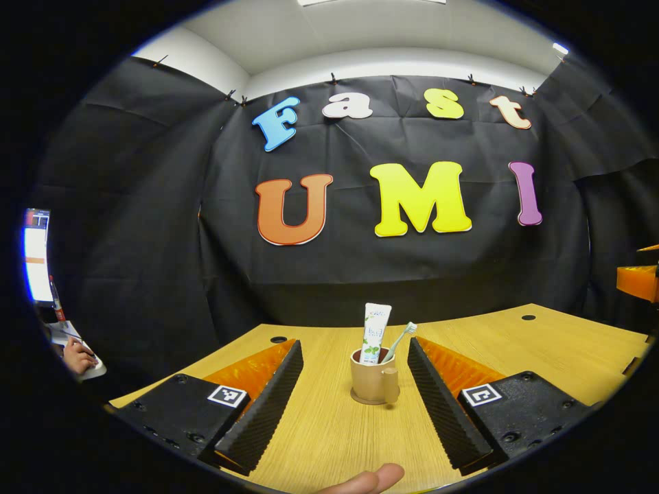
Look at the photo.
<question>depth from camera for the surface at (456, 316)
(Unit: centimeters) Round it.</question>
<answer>68 cm</answer>
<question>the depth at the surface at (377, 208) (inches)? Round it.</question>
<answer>31 in</answer>
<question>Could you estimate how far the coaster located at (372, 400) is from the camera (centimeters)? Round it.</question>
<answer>29 cm</answer>
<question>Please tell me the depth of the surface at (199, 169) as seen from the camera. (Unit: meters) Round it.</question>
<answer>0.81 m</answer>
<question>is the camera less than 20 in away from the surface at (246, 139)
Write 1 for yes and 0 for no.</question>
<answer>0</answer>
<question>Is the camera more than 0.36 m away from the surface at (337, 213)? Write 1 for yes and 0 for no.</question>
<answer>1</answer>
